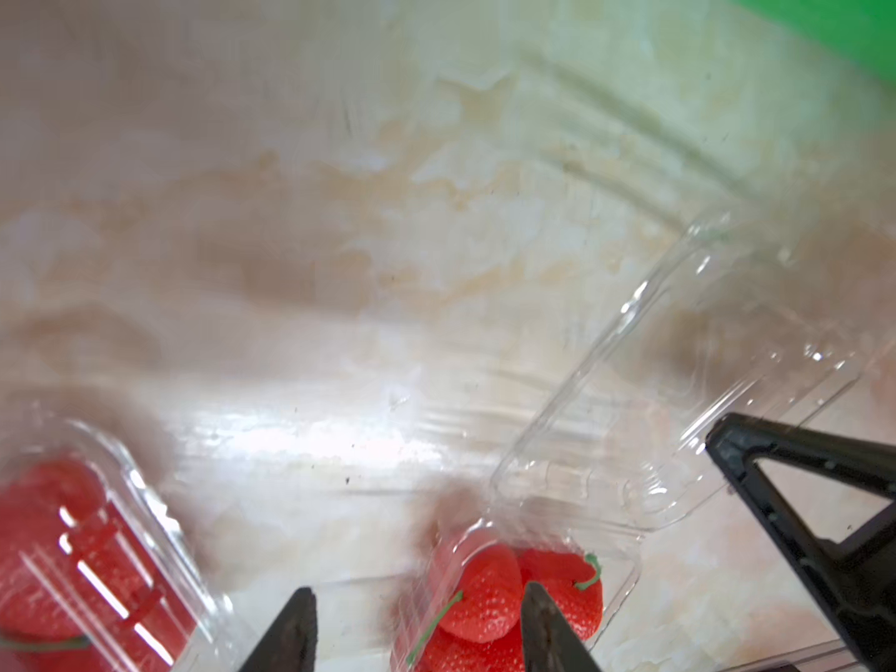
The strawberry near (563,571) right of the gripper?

Yes.

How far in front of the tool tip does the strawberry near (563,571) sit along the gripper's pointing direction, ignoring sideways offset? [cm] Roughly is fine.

Approximately 6 cm.

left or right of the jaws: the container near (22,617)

I'd say left.

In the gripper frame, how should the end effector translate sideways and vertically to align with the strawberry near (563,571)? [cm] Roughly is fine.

It's 6 cm to the right and 7 cm down.

